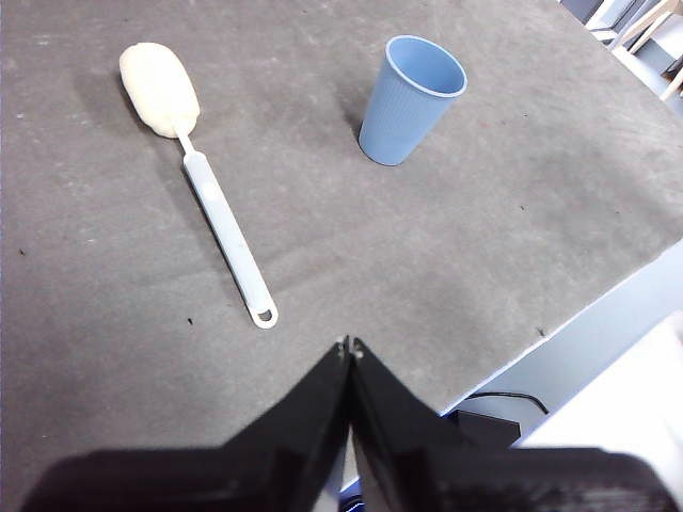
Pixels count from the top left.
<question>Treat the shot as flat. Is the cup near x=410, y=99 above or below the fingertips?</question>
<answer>In the shot, the cup near x=410, y=99 is above the fingertips.</answer>
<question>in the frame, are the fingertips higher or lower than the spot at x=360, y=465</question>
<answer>In the frame, the fingertips appear higher than the spot at x=360, y=465.</answer>
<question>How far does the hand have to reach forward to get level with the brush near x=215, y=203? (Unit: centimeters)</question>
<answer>Still 27.1 cm.</answer>
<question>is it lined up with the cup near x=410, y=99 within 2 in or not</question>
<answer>No.</answer>
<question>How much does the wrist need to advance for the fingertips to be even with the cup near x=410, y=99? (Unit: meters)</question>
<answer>Approximately 0.347 m.</answer>
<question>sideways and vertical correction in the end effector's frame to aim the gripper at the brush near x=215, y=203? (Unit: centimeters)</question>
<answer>It's 11.0 cm left and 2.6 cm down.</answer>
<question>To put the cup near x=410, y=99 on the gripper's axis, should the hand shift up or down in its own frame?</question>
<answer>It's up in the gripper's frame.</answer>
